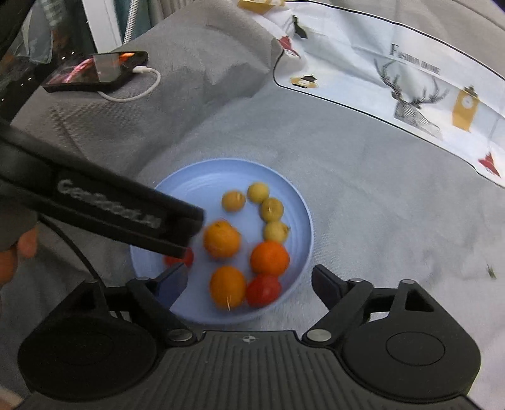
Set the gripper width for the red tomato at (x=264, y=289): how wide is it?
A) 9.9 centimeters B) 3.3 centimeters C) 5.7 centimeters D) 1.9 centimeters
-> B) 3.3 centimeters
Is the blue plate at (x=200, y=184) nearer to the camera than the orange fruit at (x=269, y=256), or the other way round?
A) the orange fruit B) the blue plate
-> A) the orange fruit
